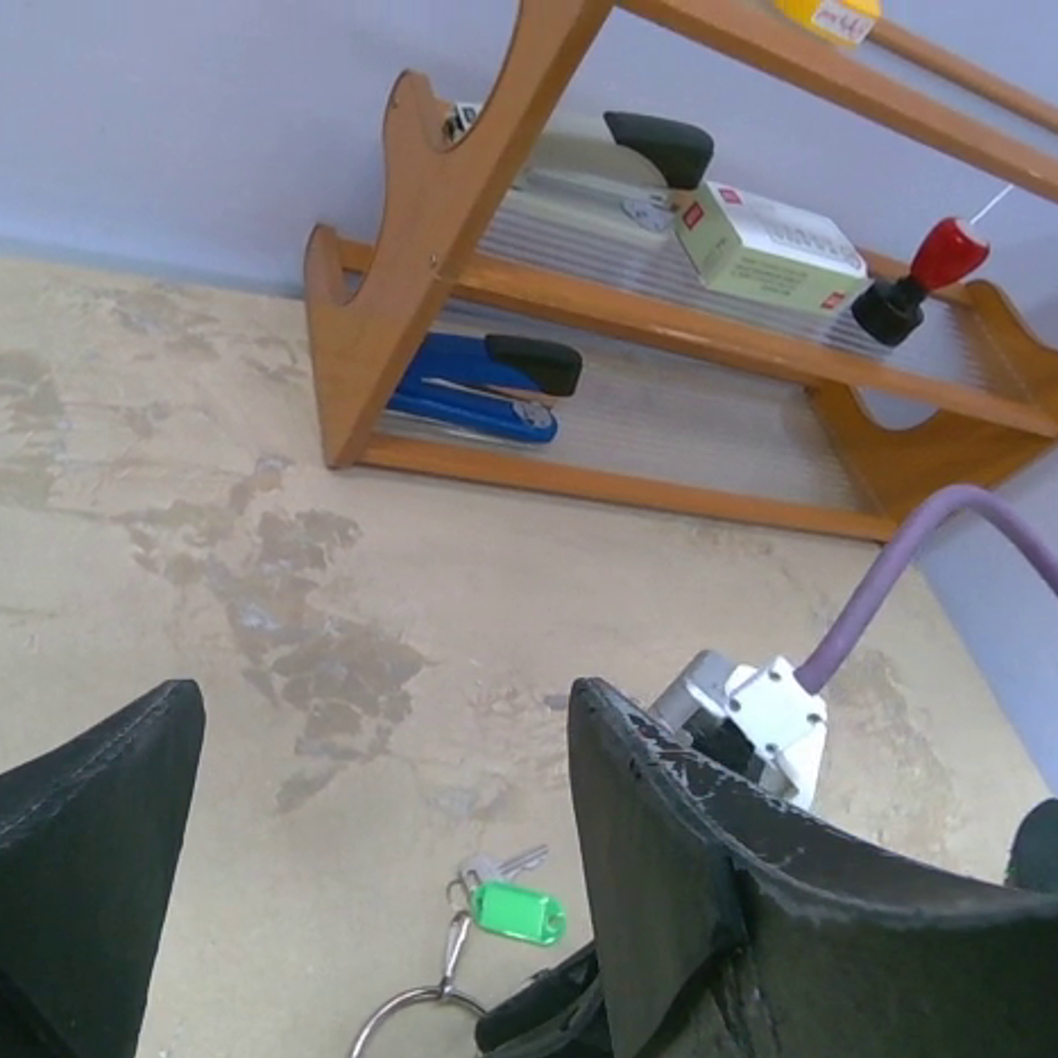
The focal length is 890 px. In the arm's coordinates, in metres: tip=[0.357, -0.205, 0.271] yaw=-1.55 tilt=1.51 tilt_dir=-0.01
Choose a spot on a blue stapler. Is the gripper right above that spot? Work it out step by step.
Blue stapler: pixel (483, 386)
Going straight down, the gripper lands at: (140, 1001)
Offset right in the picture: about 0.141 m
Offset up in the picture: about 0.364 m
Picture right, in the arm's axes = (cos(yaw), sin(yaw)) = (cos(-1.55), sin(-1.55)) = (0.021, -1.000)
Picture up, in the arm's axes = (-sin(yaw), cos(yaw)) = (1.000, 0.021)
Move = offset right * picture right + offset up * picture up = 0.141 * (0.021, -1.000) + 0.364 * (1.000, 0.021) = (0.367, -0.133) m
New position = tip + move = (0.357, -0.205) + (0.367, -0.133) = (0.724, -0.338) m
Distance to move = sqrt(0.367^2 + (-0.133)^2) = 0.390 m
Lined up (within 0.02 m)? 0.390 >= 0.02, so no
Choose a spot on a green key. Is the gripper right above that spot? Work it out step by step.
Green key: pixel (515, 911)
Going straight down, the gripper lands at: (140, 1001)
Offset right in the picture: about 0.162 m
Offset up in the picture: about 0.050 m
Picture right, in the arm's axes = (cos(yaw), sin(yaw)) = (cos(-1.55), sin(-1.55)) = (0.021, -1.000)
Picture up, in the arm's axes = (-sin(yaw), cos(yaw)) = (1.000, 0.021)
Move = offset right * picture right + offset up * picture up = 0.162 * (0.021, -1.000) + 0.050 * (1.000, 0.021) = (0.053, -0.161) m
New position = tip + move = (0.357, -0.205) + (0.053, -0.161) = (0.410, -0.366) m
Distance to move = sqrt(0.053^2 + (-0.161)^2) = 0.169 m
Lined up (within 0.02 m)? 0.169 >= 0.02, so no
